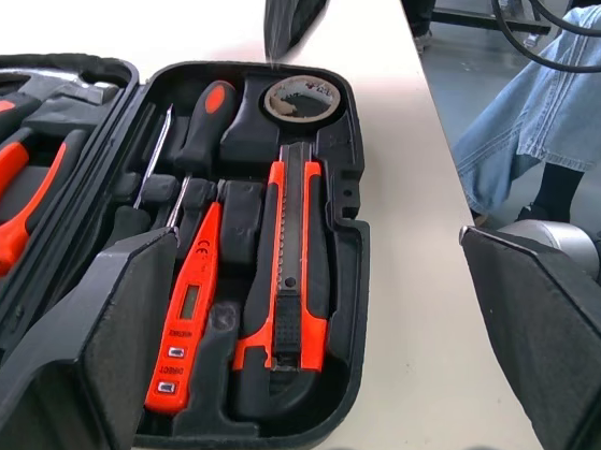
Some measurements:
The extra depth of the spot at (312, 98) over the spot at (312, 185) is 6.6cm.
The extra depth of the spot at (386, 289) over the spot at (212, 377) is 5.3cm.
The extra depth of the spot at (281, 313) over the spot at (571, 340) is 11.6cm.
